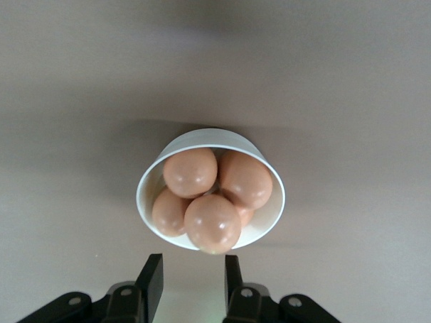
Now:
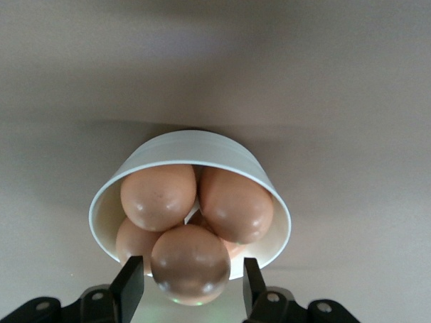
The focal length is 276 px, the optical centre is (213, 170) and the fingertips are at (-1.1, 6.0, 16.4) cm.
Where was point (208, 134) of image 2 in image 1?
[224, 131]
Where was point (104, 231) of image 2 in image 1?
[144, 205]
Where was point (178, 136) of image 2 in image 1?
[203, 131]
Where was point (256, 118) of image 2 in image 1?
[260, 120]
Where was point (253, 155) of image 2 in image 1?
[257, 148]
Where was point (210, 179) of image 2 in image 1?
[227, 163]
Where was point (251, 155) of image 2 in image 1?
[256, 148]
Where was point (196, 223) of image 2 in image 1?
[217, 194]
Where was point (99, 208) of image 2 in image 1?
[144, 185]
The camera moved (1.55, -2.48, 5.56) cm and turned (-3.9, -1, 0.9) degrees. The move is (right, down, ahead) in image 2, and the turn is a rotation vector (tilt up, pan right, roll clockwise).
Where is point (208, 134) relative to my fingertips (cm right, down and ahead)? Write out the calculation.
Match in image 1: (224, 131)
Lens distortion: small
With the camera's turn undone = (224, 131) rotated by (3.9, 1, -0.9) degrees = (228, 111)
Disparity in y = 111 - 134 = -23 px
Pixels from centre = 111 - 170 = -59 px
Depth = (focal length · move down - pixels from centre · move ahead) / disparity = (276 · (-2.48) - (-59) · 5.56) / (-23) = (-684.48 - (-328.04)) / (-23) = -356.44 / (-23) = 15.5 cm
Right of the camera = (x - centre x) · depth / focal length = (208 - 213) · 15.5 / 276 = -0.3 cm
Down from the camera = (y - centre y) · depth / focal length = (134 - 170) · 15.5 / 276 = -2.0 cm
Offset = (right, down, depth) - fingertips = (-0.3, -2.0, 15.5) - (-1.1, 6.0, 16.4) = (0.8, -8.0, -0.9) cm
Between the fingers? no
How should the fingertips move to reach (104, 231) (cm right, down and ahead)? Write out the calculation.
Match in image 1: (144, 205)
Lens distortion: small
With the camera's turn undone = (144, 205) rotated by (3.9, 1, -0.9) degrees = (150, 187)
Disparity in x = 150 - 104 = 46 px
Pixels from centre = 150 - 213 = -63 px
Depth = (focal length · move right - pixels from centre · move ahead) / disparity = (276 · 1.55 - (-63) · 5.56) / 46 = (427.8 - (-350.28)) / 46 = 778.08 / 46 = 16.9 cm
Right of the camera = (x - centre x) · depth / focal length = (104 - 213) · 16.9 / 276 = -6.7 cm
Down from the camera = (y - centre y) · depth / focal length = (231 - 170) · 16.9 / 276 = 3.7 cm
Offset = (right, down, depth) - fingertips = (-6.7, 3.7, 16.9) - (-1.1, 6.0, 16.4) = (-5.6, -2.3, 0.5) cm
Between the fingers? no
